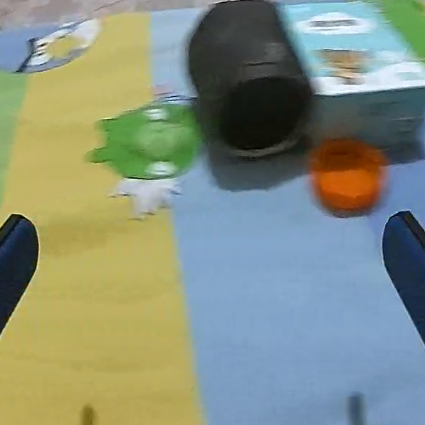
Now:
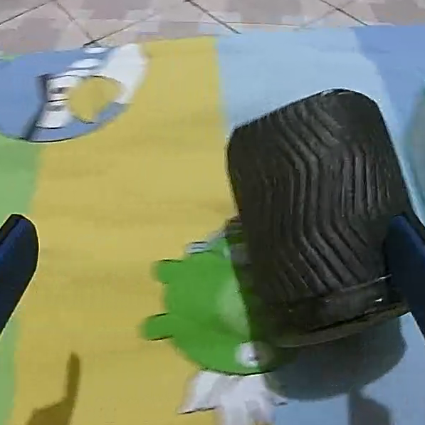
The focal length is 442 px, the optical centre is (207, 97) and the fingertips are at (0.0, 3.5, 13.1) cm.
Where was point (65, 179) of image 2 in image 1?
[45, 89]
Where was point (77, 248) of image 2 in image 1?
[50, 121]
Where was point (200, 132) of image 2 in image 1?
[135, 57]
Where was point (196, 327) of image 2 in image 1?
[124, 153]
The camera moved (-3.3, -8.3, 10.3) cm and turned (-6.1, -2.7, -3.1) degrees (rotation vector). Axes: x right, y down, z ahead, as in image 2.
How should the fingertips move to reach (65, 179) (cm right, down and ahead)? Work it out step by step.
In image 1: (45, 89)
Lens distortion: small
Corrected for the turn = (45, 89) rotated by (6.1, 2.7, 3.1) degrees = (69, 34)
Shift in y = 34 - 179 = -145 px
Pixels from centre = 34 - 97 = -63 px
Depth = (focal length * move down - pixels from centre * move ahead) / shift = (442 * (-8.3) - (-63) * 10.3) / (-145) = (-3668.6 - (-648.9)) / (-145) = -3019.7 / (-145) = 20.8 cm
Right of the camera: about -7.1 cm
Down from the camera: about 4.0 cm
Offset = (right, down, depth) - fingertips = (-7.1, 4.0, 20.8) - (0.0, 3.5, 13.1) = (-7.1, 0.5, 7.7) cm
Between the fingers? no
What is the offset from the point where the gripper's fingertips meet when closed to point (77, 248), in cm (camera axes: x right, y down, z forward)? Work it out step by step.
In image 1: (50, 121)
Lens distortion: significant, but it mostly cancels in the depth
Corrected for the turn = (50, 121) rotated by (6.1, 2.7, 3.1) degrees = (73, 66)
Shift in y = 66 - 248 = -182 px
Pixels from centre = 66 - 97 = -31 px
Depth = (focal length * move down - pixels from centre * move ahead) / shift = (442 * (-8.3) - (-31) * 10.3) / (-182) = (-3668.6 - (-319.3)) / (-182) = -3349.3 / (-182) = 18.4 cm
Right of the camera: about -5.9 cm
Down from the camera: about 6.8 cm
Offset = (right, down, depth) - fingertips = (-5.9, 6.8, 18.4) - (0.0, 3.5, 13.1) = (-5.9, 3.3, 5.3) cm
Between the fingers? no
